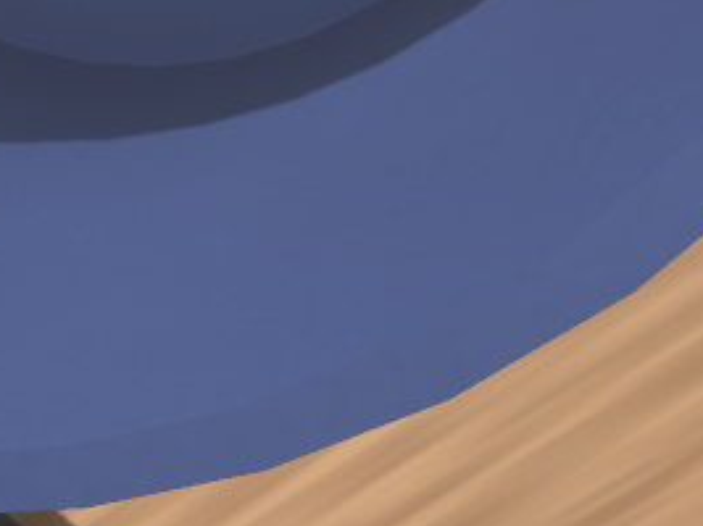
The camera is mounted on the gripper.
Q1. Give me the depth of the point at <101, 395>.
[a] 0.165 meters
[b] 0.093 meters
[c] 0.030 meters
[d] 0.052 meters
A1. d

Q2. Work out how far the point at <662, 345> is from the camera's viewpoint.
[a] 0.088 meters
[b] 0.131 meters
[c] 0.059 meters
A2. b

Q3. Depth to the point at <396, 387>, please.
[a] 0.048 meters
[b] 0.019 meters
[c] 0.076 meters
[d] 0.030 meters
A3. a

